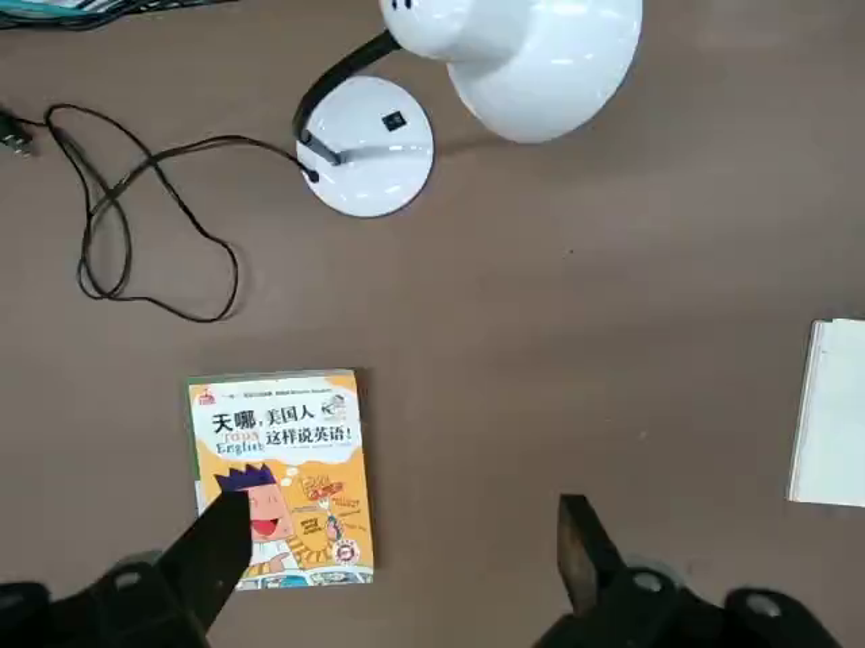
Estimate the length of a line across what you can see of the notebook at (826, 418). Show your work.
Physical span ≈ 21.3 cm
Opposite edges: (826, 321), (826, 502)
Apparent span = 502 - 321 = 181 px
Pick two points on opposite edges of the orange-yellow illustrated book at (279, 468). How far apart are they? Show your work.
Physical span ≈ 23.5 cm
Opposite edges: (271, 374), (290, 586)
Apparent span = sqrt((290 - 271)^2 + (586 - 374)^2) = 213 px
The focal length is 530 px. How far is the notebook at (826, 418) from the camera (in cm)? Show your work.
Depth = focal length * physical span / apparent span = 530 * 21.3 / 181 = 62.4 cm
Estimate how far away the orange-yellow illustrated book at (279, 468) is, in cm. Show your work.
Depth = focal length * physical span / apparent span = 530 * 23.5 / 213 = 58.5 cm
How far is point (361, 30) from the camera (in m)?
0.53
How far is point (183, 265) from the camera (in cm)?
55.0
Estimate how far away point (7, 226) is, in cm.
54.0
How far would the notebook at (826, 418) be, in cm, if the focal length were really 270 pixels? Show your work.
Depth = focal length * physical span / apparent span = 270 * 21.3 / 181 = 31.8 cm
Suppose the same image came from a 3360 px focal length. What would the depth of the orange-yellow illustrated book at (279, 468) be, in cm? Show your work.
Depth = focal length * physical span / apparent span = 3360 * 23.5 / 213 = 370.7 cm
